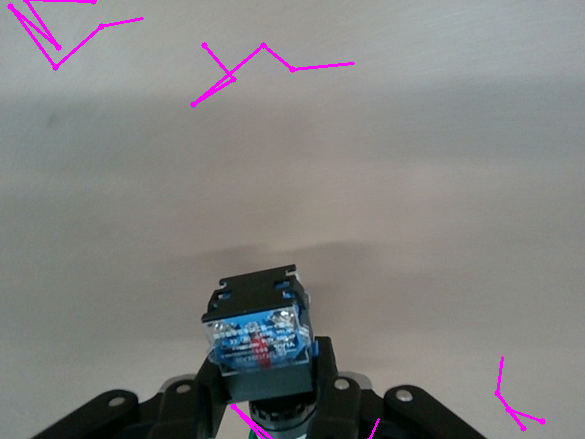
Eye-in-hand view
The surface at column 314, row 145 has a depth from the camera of 153 millimetres.
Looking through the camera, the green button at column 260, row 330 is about 119 millimetres away.
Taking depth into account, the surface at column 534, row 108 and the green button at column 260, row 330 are 143 millimetres apart.
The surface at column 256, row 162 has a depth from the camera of 155 millimetres.
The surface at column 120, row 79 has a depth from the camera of 141 millimetres.
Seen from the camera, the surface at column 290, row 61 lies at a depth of 140 millimetres.
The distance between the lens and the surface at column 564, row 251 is 174 millimetres.
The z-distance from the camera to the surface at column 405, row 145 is 153 millimetres.
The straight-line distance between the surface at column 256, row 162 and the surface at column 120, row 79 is 63 millimetres.
